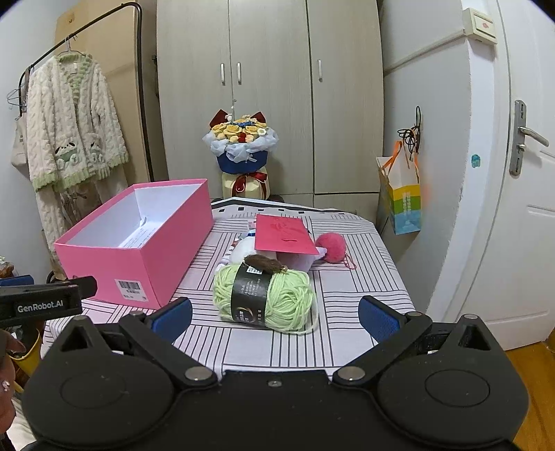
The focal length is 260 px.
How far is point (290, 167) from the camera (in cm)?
117.9
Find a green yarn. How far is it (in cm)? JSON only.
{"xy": [290, 298], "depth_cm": 29.2}
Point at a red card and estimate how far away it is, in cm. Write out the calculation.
Pixel: (278, 233)
Edges: (256, 231), (309, 236)
Size in pixels = sqrt((309 - 256)^2 + (236 - 231)^2) = 53 px
True size: about 8.6 cm
Distance from the camera = focal length * true size / size in pixels = 260 * 8.6 / 53 = 42.2 cm
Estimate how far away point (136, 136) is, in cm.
117.2
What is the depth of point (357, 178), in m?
1.20
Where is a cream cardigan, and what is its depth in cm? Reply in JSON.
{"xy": [76, 143], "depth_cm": 83.6}
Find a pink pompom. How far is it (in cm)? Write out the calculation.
Pixel: (336, 245)
Edges: (330, 232), (330, 262)
Size in pixels = 262 - 232 = 30 px
True size: about 5.5 cm
Distance from the camera = focal length * true size / size in pixels = 260 * 5.5 / 30 = 47.7 cm
